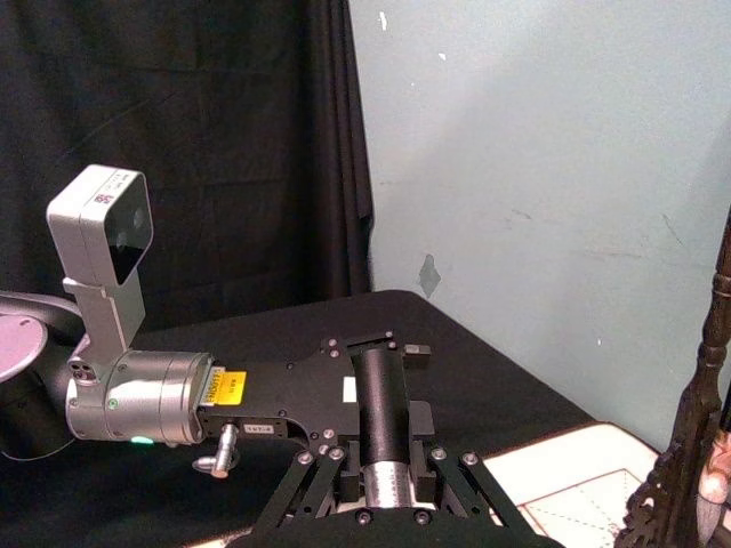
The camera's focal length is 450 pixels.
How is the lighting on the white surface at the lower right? Very bright, nearly washed out
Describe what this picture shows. A robot arm with a camera mounted on it and a black gripper reaches in from the left over a black-covered table, near a black cylinder with a silver end, with a pale wall and a black curtain behind.
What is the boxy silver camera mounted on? The robot arm at the left
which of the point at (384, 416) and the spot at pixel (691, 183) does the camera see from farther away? spot at pixel (691, 183)
